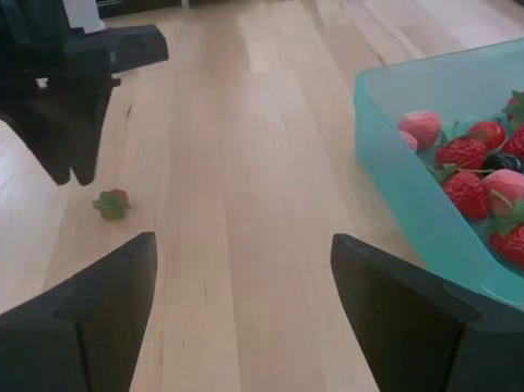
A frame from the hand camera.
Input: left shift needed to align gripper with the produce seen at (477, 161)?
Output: No
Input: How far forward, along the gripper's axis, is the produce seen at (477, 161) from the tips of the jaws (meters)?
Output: 0.154 m
